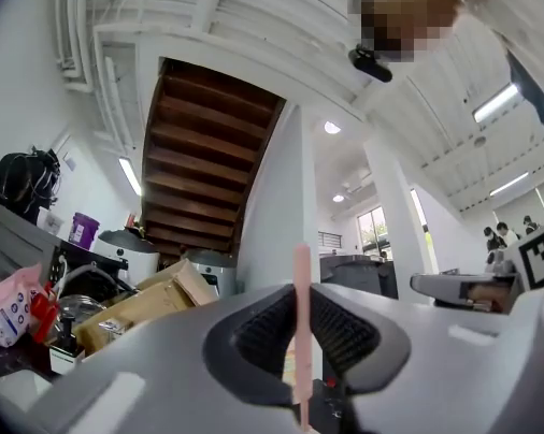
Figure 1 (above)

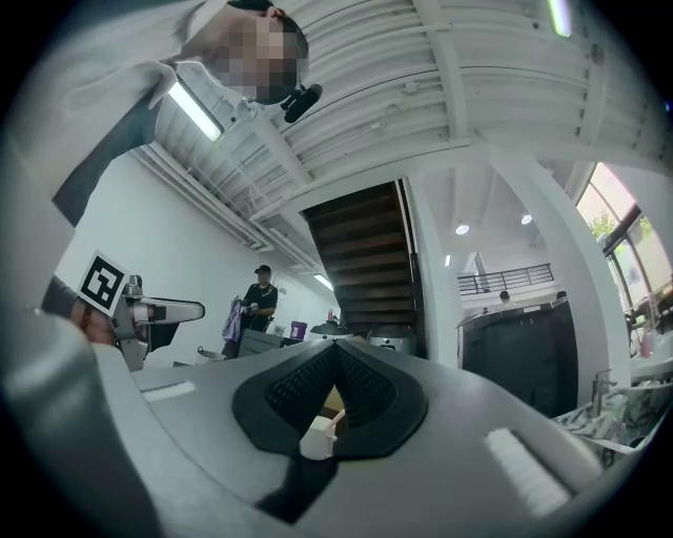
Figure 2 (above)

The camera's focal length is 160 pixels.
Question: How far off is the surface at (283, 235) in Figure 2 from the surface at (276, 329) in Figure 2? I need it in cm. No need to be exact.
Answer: 150

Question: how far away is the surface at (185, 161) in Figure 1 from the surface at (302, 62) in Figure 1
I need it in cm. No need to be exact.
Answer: 152

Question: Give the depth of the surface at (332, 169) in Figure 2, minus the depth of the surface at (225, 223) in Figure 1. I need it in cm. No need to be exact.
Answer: -56

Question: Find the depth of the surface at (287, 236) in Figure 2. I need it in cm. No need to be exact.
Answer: 260

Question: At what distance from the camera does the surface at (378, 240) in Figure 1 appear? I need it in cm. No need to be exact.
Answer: 541

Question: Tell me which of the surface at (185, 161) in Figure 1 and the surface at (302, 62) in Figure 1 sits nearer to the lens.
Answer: surface at (302, 62) in Figure 1

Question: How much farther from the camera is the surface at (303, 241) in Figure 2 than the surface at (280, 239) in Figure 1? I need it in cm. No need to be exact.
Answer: 171

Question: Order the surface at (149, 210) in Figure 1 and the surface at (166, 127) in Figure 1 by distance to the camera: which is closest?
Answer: surface at (166, 127) in Figure 1

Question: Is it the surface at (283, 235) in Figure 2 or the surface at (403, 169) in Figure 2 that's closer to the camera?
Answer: surface at (403, 169) in Figure 2

